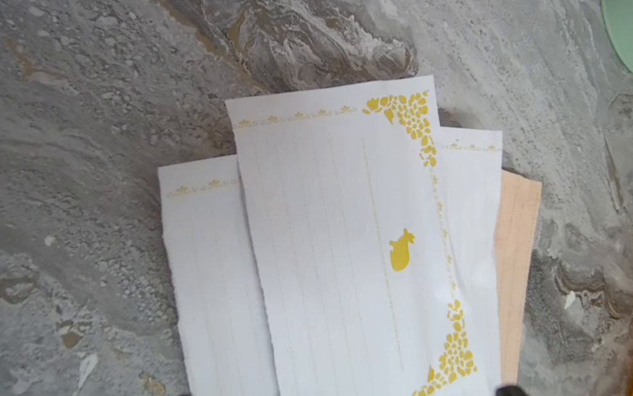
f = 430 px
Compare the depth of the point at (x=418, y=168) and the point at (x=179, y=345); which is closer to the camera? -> point at (x=179, y=345)
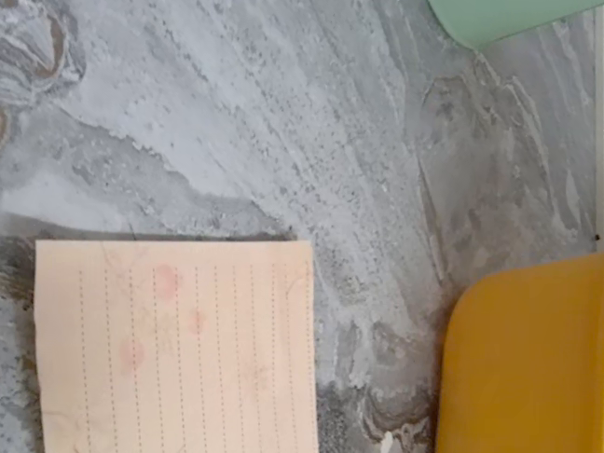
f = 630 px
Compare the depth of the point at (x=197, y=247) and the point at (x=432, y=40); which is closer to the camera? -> point at (x=197, y=247)
